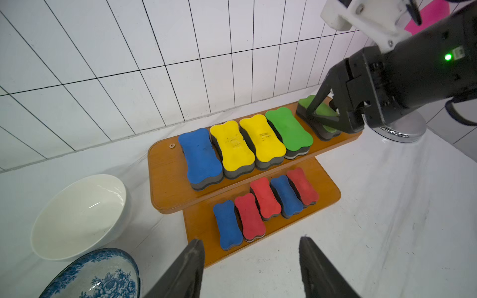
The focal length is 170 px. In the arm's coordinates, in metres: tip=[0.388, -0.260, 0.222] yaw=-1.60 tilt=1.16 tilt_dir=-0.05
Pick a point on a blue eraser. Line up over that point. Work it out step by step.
Blue eraser: pixel (201, 157)
Spot straight below the gripper: (241, 277)
Error right in the image ≈ -0.049 m
Error up in the image ≈ 0.091 m
Image right, in the arm's axes = (cos(yaw), sin(yaw)) = (cos(-1.60), sin(-1.60)) = (-0.029, -1.000)
Image up, in the arm's axes = (-sin(yaw), cos(yaw)) = (1.000, -0.029)
Move = error right · image right + error up · image up = -0.049 · (-0.029, -1.000) + 0.091 · (1.000, -0.029) = (0.092, 0.046) m
Target = tip + move = (0.388, -0.260) + (0.092, 0.046) = (0.480, -0.214) m
Length of the move = √(0.092² + 0.046²) = 0.103 m
Lined up before moving (within 0.02 m)? 0.103 ≥ 0.02, so no
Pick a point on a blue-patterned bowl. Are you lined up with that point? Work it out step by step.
Blue-patterned bowl: pixel (96, 279)
Spot straight below the gripper: (241, 277)
Error right in the image ≈ -0.205 m
Error up in the image ≈ -0.004 m
Image right, in the arm's axes = (cos(yaw), sin(yaw)) = (cos(-1.60), sin(-1.60)) = (-0.029, -1.000)
Image up, in the arm's axes = (-sin(yaw), cos(yaw)) = (1.000, -0.029)
Move = error right · image right + error up · image up = -0.205 · (-0.029, -1.000) + (-0.004) · (1.000, -0.029) = (0.002, 0.205) m
Target = tip + move = (0.388, -0.260) + (0.002, 0.205) = (0.390, -0.055) m
Length of the move = √(0.002² + 0.205²) = 0.205 m
Lined up (within 0.02 m)? 0.205 ≥ 0.02, so no
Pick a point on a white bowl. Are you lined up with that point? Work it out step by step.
White bowl: pixel (77, 214)
Spot straight below the gripper: (241, 277)
Error right in the image ≈ -0.273 m
Error up in the image ≈ 0.078 m
Image right, in the arm's axes = (cos(yaw), sin(yaw)) = (cos(-1.60), sin(-1.60)) = (-0.029, -1.000)
Image up, in the arm's axes = (-sin(yaw), cos(yaw)) = (1.000, -0.029)
Move = error right · image right + error up · image up = -0.273 · (-0.029, -1.000) + 0.078 · (1.000, -0.029) = (0.086, 0.271) m
Target = tip + move = (0.388, -0.260) + (0.086, 0.271) = (0.474, 0.011) m
Length of the move = √(0.086² + 0.271²) = 0.284 m
Lined up (within 0.02 m)? 0.284 ≥ 0.02, so no
